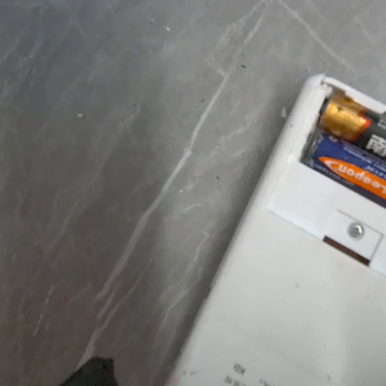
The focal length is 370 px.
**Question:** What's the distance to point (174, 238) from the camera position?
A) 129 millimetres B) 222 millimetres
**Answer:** A) 129 millimetres

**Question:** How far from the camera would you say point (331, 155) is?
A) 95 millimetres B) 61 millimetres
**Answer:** A) 95 millimetres

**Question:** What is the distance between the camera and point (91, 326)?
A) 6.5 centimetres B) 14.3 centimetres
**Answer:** B) 14.3 centimetres

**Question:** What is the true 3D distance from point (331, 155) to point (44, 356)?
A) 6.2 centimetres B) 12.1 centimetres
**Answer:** B) 12.1 centimetres

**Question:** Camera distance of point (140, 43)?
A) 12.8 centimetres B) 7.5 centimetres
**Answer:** A) 12.8 centimetres

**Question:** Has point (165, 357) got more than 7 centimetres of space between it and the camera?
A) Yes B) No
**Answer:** A) Yes

